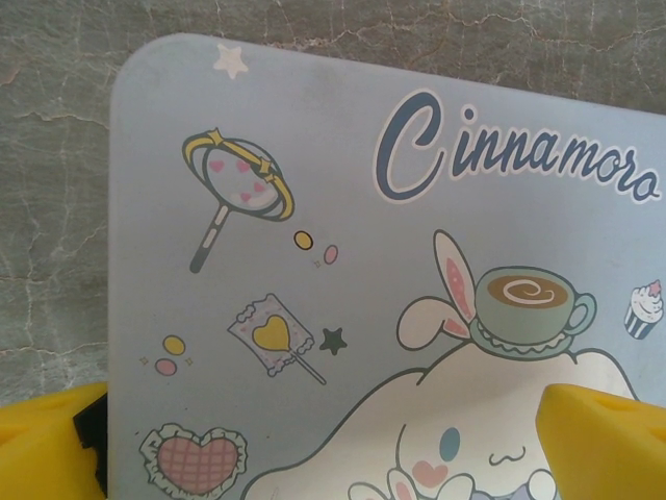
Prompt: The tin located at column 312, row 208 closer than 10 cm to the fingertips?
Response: yes

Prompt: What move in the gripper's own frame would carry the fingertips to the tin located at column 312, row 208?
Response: 0.5 cm left, 4.1 cm up, 1.7 cm forward

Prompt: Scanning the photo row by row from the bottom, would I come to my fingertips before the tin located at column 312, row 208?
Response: yes

